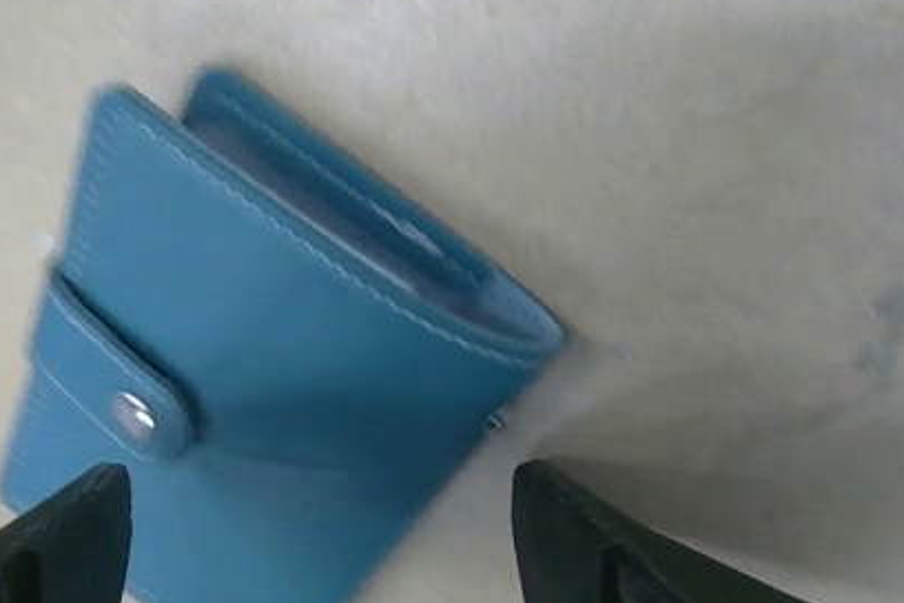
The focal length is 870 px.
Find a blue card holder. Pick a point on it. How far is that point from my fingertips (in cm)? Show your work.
Where the fingertips would meet: at (320, 481), depth ~ 15.0 cm
Blue card holder: at (264, 333), depth ~ 13.7 cm
Forward = object depth - fingertip depth = 13.7 - 15.0 = -1.3 cm
Right of the fingertips ~ -0.9 cm
Down from the fingertips ~ -2.4 cm
Straight-line distance = sqrt(forward**2 + right**2 + down**2) = sqrt((-1.3)**2 + (-0.9)**2 + (-2.4)**2) = 2.9 cm
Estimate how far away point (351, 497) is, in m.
0.151
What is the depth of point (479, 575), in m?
0.167
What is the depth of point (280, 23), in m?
0.134
